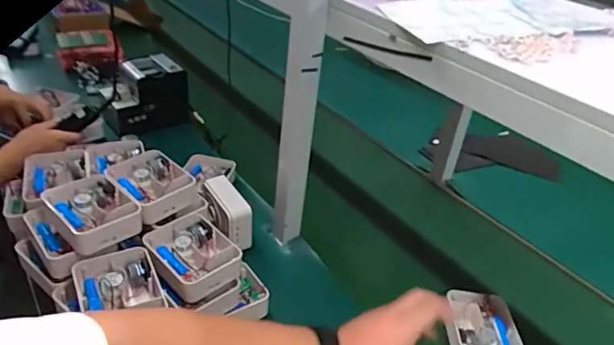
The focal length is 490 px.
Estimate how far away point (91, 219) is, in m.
0.694
